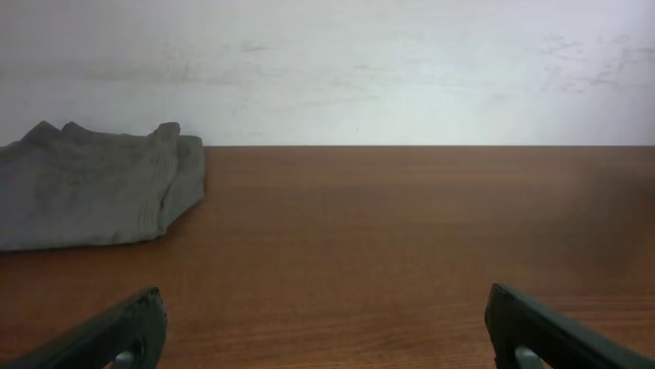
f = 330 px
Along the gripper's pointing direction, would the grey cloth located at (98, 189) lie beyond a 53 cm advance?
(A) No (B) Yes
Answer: A
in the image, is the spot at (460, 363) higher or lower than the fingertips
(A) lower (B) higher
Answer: A
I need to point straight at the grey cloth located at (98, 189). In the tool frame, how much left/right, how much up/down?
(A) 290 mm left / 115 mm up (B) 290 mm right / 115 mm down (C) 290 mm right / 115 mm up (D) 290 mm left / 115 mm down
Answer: D
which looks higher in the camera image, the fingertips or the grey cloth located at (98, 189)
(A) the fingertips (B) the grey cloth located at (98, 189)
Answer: B
